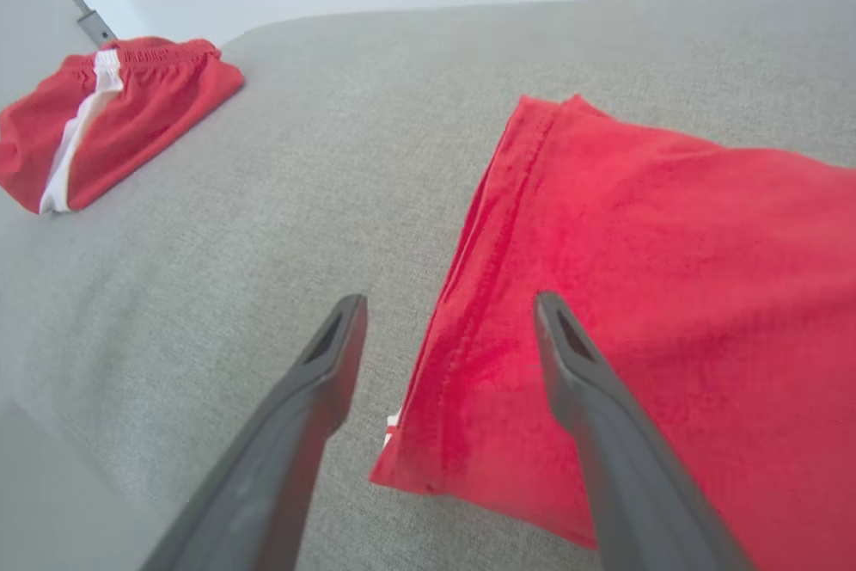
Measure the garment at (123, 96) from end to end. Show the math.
Physical size ≈ 20.0 cm
Edges: (6, 190), (194, 40)
Size in pixels = √((194 − 6)² + (190 − 40)²) = 241 px
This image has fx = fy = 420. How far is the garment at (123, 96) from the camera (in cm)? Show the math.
Distance from the camera = focal length × physical size ÷ size in pixels = 420 × 20.0 ÷ 241 = 34.9 cm
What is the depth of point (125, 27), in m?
0.926
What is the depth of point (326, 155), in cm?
28.1
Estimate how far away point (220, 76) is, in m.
0.377
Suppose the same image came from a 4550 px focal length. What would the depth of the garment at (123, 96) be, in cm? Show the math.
Distance from the camera = focal length × physical size ÷ size in pixels = 4550 × 20.0 ÷ 241 = 377.6 cm
